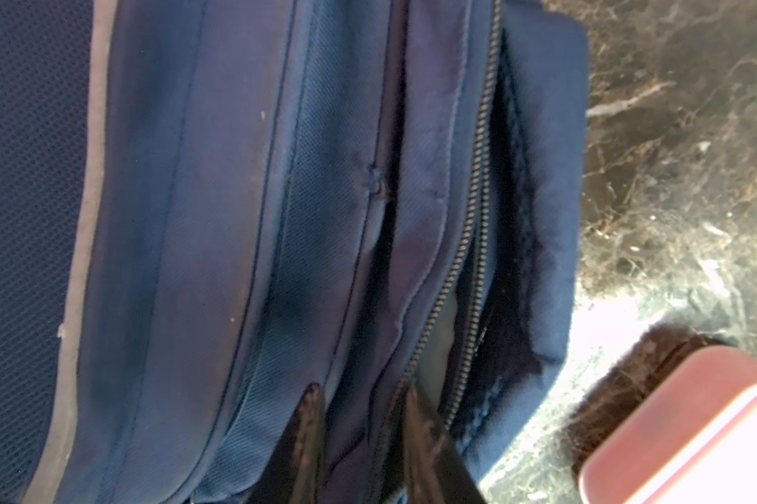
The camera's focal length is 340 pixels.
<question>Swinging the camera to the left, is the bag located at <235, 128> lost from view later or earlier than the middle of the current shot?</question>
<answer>Later.</answer>
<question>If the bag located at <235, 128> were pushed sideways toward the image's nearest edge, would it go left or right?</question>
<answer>Left.</answer>
